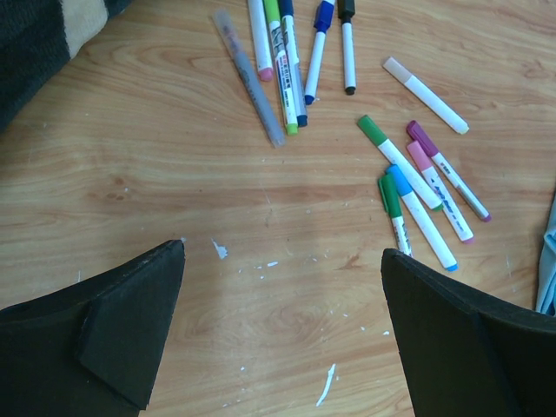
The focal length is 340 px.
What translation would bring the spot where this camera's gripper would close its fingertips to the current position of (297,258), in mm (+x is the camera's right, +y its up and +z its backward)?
(12, -19, -127)

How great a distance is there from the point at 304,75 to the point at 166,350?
250 mm

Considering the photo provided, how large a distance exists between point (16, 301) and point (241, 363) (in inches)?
5.82

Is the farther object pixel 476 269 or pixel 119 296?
pixel 476 269

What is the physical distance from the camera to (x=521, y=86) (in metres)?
0.450

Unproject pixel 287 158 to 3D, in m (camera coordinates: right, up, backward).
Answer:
(0.004, 0.045, -0.286)

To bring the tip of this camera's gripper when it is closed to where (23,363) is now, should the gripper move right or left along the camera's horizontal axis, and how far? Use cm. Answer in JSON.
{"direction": "left", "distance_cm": 4.6}

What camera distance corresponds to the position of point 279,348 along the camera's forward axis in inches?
10.17

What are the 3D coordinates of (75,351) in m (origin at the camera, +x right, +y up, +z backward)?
(-0.046, -0.031, -0.074)

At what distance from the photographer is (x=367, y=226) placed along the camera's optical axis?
0.310 metres

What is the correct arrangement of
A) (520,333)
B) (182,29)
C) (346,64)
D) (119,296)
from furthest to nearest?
(346,64)
(182,29)
(119,296)
(520,333)

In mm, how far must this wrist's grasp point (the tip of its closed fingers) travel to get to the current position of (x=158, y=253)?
51

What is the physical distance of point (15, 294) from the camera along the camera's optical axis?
7.77 inches

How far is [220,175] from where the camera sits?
260mm

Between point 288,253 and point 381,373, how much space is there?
136mm

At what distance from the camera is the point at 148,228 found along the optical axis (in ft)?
0.765

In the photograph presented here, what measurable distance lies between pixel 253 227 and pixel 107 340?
180 mm

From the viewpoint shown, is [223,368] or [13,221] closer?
[13,221]

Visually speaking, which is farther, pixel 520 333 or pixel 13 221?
pixel 13 221

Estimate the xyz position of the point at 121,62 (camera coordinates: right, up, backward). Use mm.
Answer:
(-117, 107, -241)

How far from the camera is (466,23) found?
0.419 metres

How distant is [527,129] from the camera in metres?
0.441

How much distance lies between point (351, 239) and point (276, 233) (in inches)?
2.83

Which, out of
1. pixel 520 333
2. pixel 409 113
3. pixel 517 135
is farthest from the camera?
pixel 517 135

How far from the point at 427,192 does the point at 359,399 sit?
20.0 centimetres

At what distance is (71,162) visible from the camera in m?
0.220

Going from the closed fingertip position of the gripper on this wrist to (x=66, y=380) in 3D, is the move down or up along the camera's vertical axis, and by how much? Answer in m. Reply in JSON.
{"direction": "down", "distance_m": 0.018}
